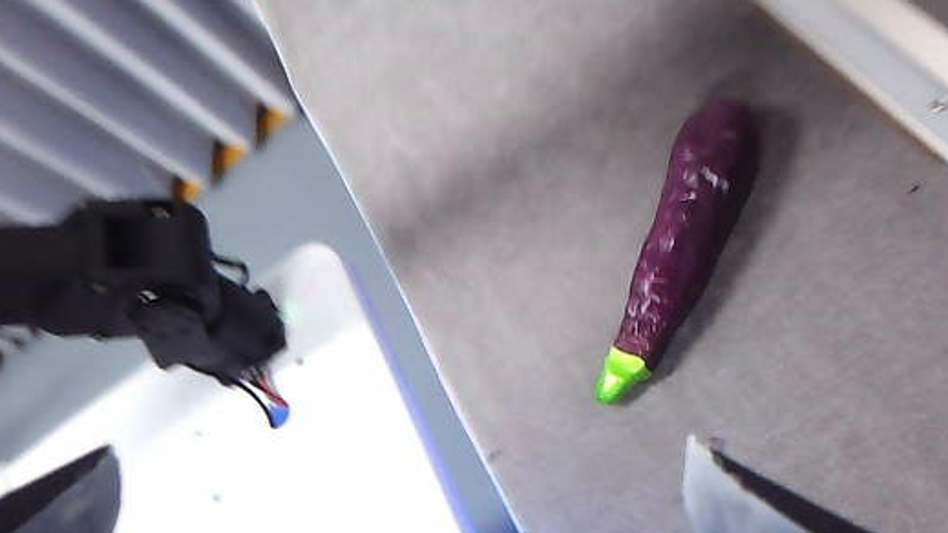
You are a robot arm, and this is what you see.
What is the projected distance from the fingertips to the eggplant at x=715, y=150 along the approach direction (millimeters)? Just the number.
298
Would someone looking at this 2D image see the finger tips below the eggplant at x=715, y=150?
yes
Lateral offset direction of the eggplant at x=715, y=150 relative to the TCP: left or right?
right
